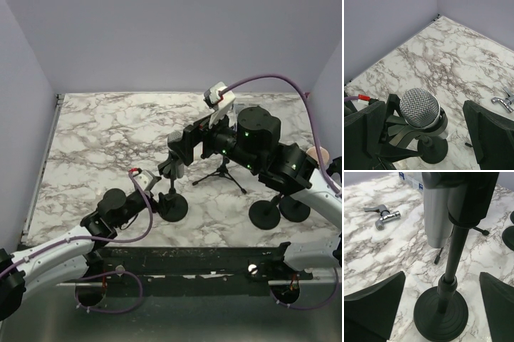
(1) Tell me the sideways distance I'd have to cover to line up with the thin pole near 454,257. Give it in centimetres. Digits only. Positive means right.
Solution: 1.1
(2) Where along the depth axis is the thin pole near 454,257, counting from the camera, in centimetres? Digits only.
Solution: 12.6
